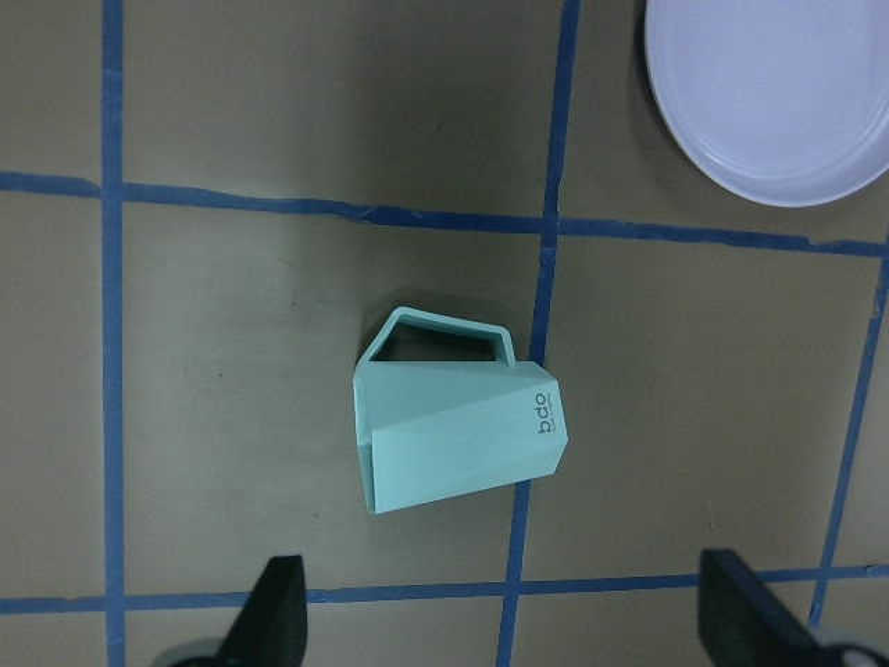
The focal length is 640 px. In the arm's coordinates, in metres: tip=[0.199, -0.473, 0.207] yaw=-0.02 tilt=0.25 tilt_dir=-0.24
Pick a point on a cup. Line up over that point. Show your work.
Cup: pixel (450, 450)
Going straight down, the gripper lands at: (397, 402)
Error right in the image ≈ 0.024 m
Error up in the image ≈ -0.025 m
Image right, in the arm's axes = (cos(yaw), sin(yaw)) = (cos(-0.02), sin(-0.02)) = (1.000, -0.020)
Image up, in the arm's axes = (-sin(yaw), cos(yaw)) = (0.020, 1.000)
Move = error right × image right + error up × image up = 0.024 × (1.000, -0.020) + (-0.025) × (0.020, 1.000) = (0.024, -0.025) m
Goal = tip + move = (0.199, -0.473) + (0.024, -0.025) = (0.223, -0.498) m
Distance to move = √(0.024² + (-0.025)²) = 0.035 m
Lined up before the move (within 0.02 m)? 0.035 ≥ 0.02, so no
